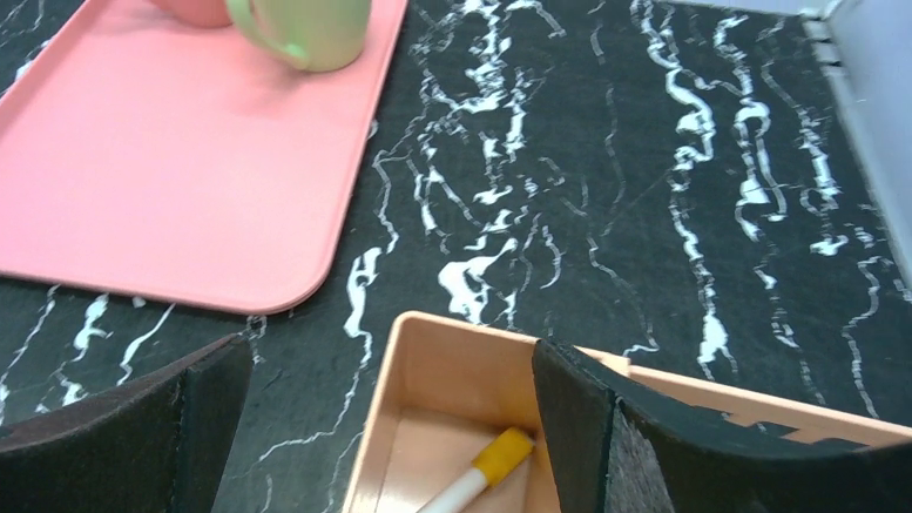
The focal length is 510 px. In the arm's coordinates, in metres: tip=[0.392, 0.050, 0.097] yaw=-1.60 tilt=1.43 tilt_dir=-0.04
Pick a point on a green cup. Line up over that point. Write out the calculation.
Green cup: pixel (309, 32)
Where the gripper would land: (392, 419)
Error right in the image ≈ -0.052 m
Error up in the image ≈ 0.227 m
Image right, in the arm's axes = (cos(yaw), sin(yaw)) = (cos(-1.60), sin(-1.60)) = (-0.029, -1.000)
Image up, in the arm's axes = (-sin(yaw), cos(yaw)) = (1.000, -0.029)
Move = error right · image right + error up · image up = -0.052 · (-0.029, -1.000) + 0.227 · (1.000, -0.029) = (0.229, 0.045) m
Target = tip + move = (0.392, 0.050) + (0.229, 0.045) = (0.621, 0.095) m
Distance to move = √(0.229² + 0.045²) = 0.233 m
Lined up already (within 0.02 m)? 0.233 ≥ 0.02, so no
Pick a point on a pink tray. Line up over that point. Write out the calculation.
Pink tray: pixel (149, 176)
Where the gripper would land: (392, 419)
Error right in the image ≈ -0.140 m
Error up in the image ≈ 0.144 m
Image right, in the arm's axes = (cos(yaw), sin(yaw)) = (cos(-1.60), sin(-1.60)) = (-0.029, -1.000)
Image up, in the arm's axes = (-sin(yaw), cos(yaw)) = (1.000, -0.029)
Move = error right · image right + error up · image up = -0.140 · (-0.029, -1.000) + 0.144 · (1.000, -0.029) = (0.148, 0.136) m
Target = tip + move = (0.392, 0.050) + (0.148, 0.136) = (0.540, 0.186) m
Distance to move = √(0.148² + 0.136²) = 0.201 m
Lined up already (within 0.02 m)? 0.201 ≥ 0.02, so no
